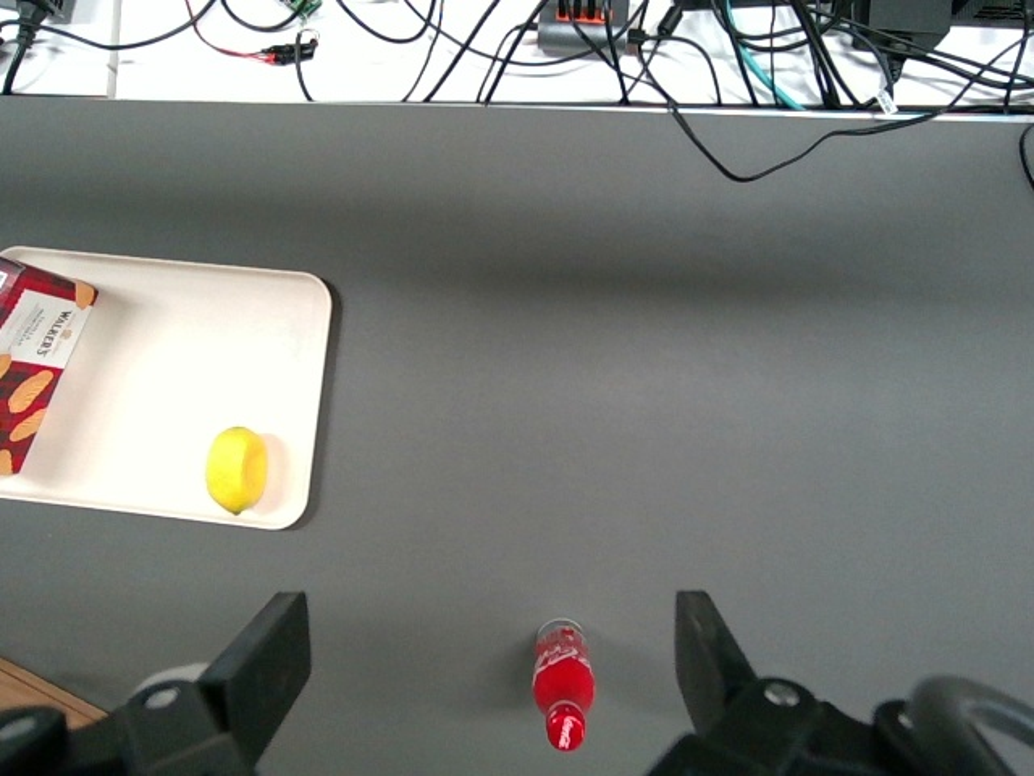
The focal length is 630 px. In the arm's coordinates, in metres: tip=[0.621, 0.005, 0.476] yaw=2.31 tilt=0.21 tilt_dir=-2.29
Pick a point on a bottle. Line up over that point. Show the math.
Bottle: pixel (561, 683)
Where the gripper would land: (531, 480)
Offset right in the picture ≈ 0.023 m
Offset up in the picture ≈ -0.148 m
Picture right, in the arm's axes = (cos(yaw), sin(yaw)) = (cos(2.31), sin(2.31)) = (-0.674, 0.739)
Picture up, in the arm's axes = (-sin(yaw), cos(yaw)) = (-0.739, -0.674)
Move = offset right × picture right + offset up × picture up = 0.023 × (-0.674, 0.739) + (-0.148) × (-0.739, -0.674) = (0.094, 0.117) m
Target = tip + move = (0.621, 0.005) + (0.094, 0.117) = (0.715, 0.122) m
Length of the move = √(0.094² + 0.117²) = 0.150 m
Lined up before the move (within 0.02 m)? 0.150 ≥ 0.02, so no
